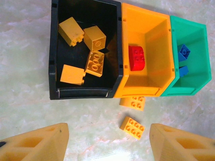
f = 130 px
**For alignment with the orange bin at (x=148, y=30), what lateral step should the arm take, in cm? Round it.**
Right 10 cm

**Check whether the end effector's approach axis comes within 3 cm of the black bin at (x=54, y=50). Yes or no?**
No

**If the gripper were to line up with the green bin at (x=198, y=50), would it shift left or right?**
Right

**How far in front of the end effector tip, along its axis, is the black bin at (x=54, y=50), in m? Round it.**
0.12 m

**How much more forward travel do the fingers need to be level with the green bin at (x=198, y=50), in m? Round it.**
0.27 m

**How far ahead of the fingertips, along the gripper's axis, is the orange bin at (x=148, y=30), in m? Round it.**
0.29 m

